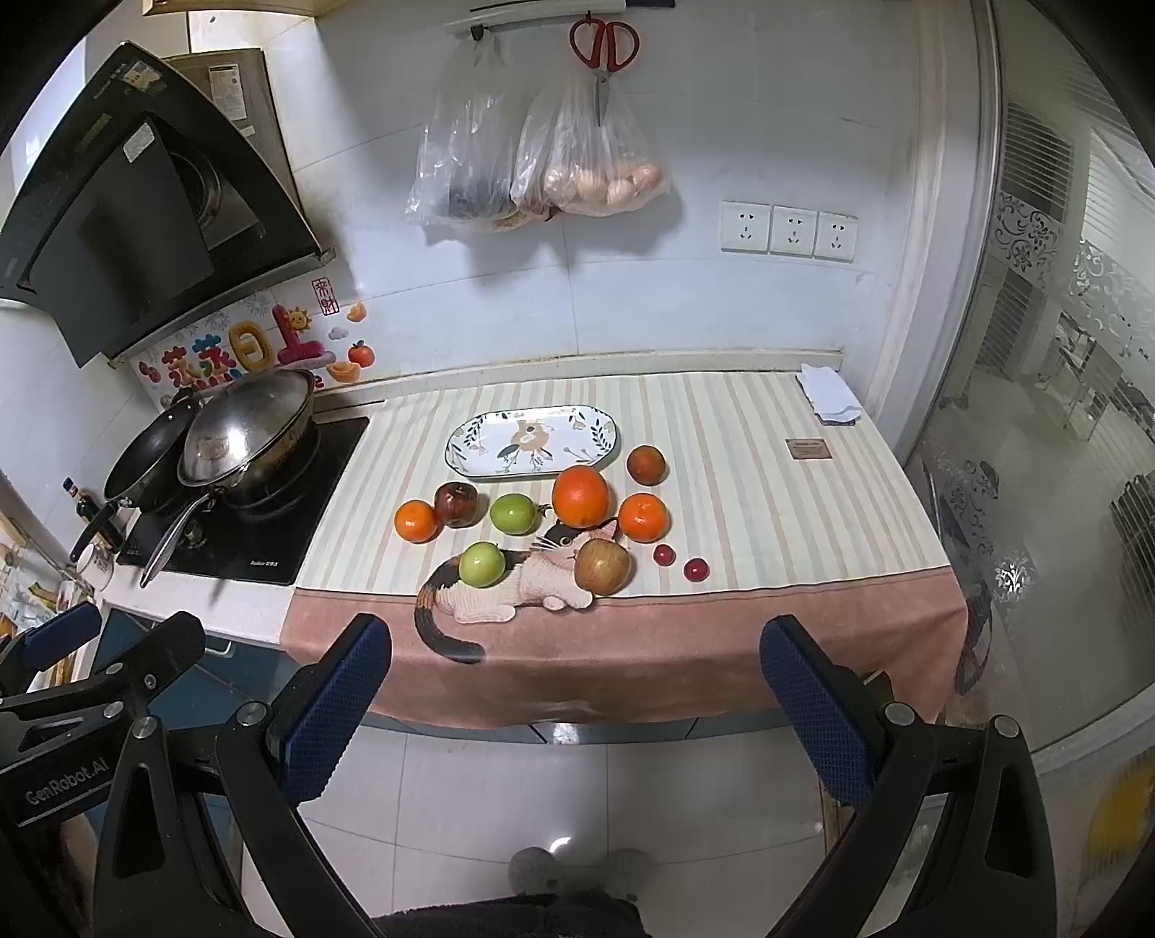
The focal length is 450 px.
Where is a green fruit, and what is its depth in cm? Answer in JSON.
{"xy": [483, 565], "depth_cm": 52.9}
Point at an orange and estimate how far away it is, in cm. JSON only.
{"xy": [579, 499], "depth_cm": 56.7}
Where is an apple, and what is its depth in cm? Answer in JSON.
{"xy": [455, 503], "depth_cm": 59.0}
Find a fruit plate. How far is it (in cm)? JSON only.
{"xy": [539, 441], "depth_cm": 72.1}
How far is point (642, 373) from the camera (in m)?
0.836
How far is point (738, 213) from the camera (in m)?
0.593
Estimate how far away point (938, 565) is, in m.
0.478
